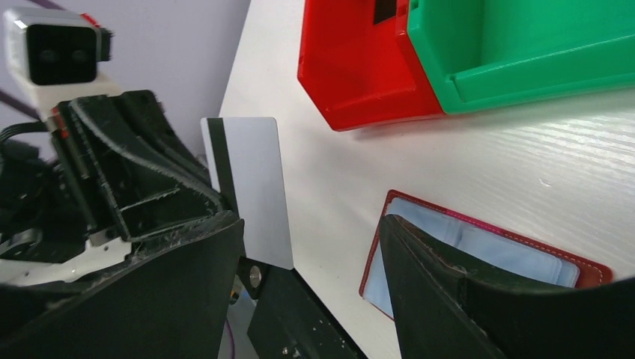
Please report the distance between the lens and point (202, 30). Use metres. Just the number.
0.620

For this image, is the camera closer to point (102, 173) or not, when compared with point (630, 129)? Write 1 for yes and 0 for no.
0

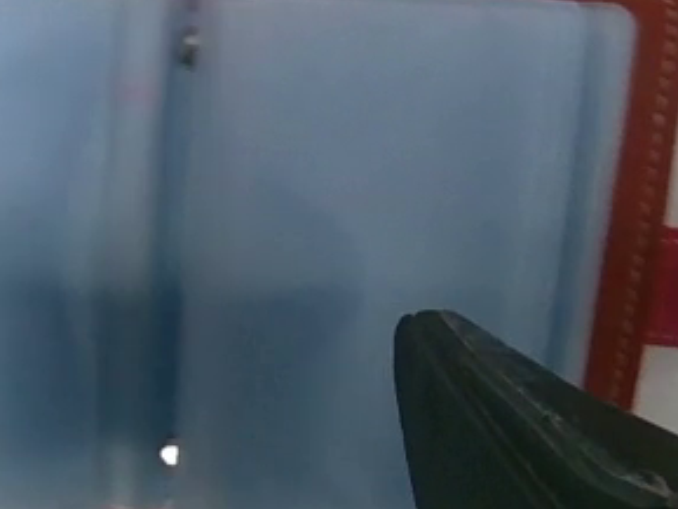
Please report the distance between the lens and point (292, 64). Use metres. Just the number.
0.167

